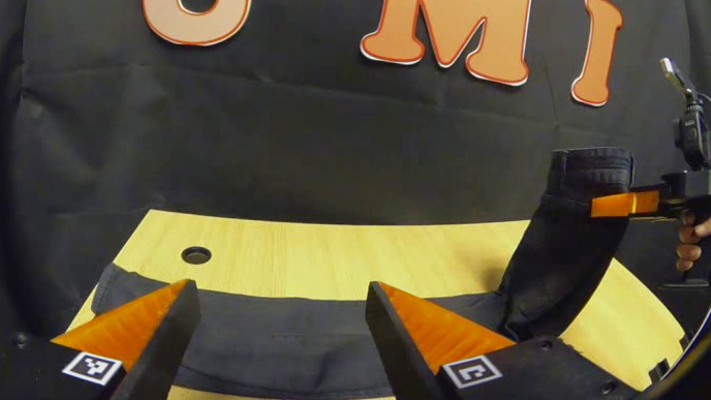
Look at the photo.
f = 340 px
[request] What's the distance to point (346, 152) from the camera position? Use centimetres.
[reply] 65.7 centimetres
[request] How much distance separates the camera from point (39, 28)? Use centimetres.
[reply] 36.0 centimetres
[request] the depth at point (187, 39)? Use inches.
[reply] 19.5 inches
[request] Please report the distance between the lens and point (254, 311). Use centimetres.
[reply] 46.2 centimetres
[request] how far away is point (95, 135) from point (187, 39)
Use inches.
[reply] 13.5 inches
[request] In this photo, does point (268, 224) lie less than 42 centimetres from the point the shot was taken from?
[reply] no
